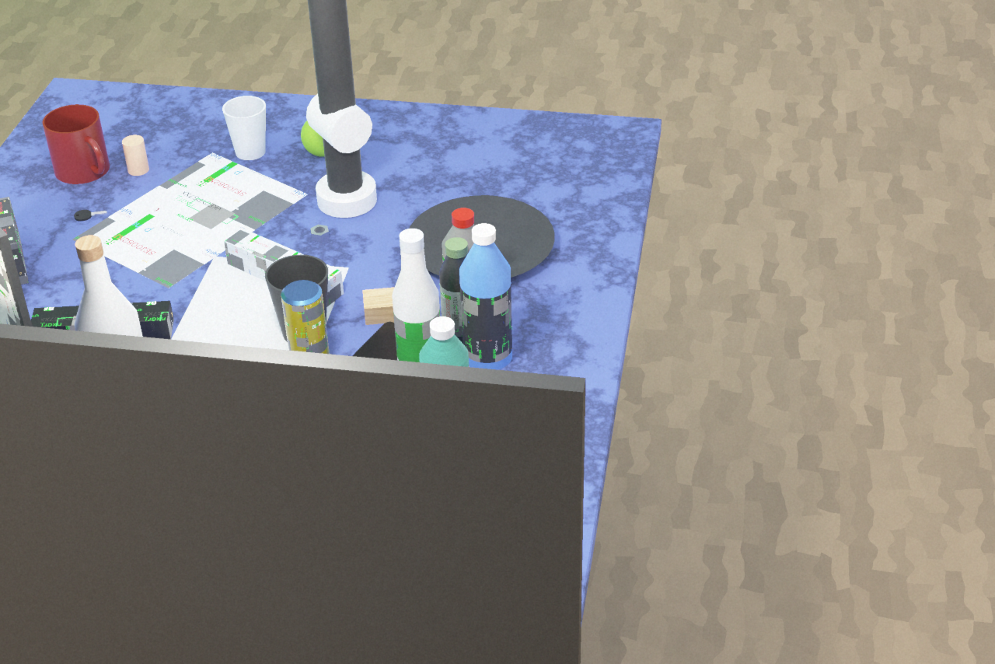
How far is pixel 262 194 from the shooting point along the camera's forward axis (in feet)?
7.89

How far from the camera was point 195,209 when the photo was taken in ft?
7.79

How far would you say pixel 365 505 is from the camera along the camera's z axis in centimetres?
151.9

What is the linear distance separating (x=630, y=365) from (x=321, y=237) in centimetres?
104.2

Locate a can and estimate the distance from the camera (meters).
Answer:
(305, 317), 1.983 meters

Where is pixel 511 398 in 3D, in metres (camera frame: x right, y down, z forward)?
(0.012, 0.061, 1.397)

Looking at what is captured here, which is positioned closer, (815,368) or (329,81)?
(329,81)

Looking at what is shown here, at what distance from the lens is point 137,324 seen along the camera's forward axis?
6.130ft

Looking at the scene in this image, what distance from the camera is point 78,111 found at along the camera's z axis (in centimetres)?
245.3

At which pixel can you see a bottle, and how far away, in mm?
(486, 302), 1986 mm

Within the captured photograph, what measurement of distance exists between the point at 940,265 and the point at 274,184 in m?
1.66

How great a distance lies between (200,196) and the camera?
2404 mm

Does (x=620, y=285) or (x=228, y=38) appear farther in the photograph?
(x=228, y=38)

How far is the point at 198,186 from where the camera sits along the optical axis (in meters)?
2.43

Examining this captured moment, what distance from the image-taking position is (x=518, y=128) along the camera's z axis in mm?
2540

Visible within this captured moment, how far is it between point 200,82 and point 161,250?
75.59 inches

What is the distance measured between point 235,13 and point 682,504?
2.27m

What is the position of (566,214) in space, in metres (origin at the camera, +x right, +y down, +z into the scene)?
(0.105, -0.180, 2.344)

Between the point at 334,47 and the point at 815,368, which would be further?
the point at 815,368
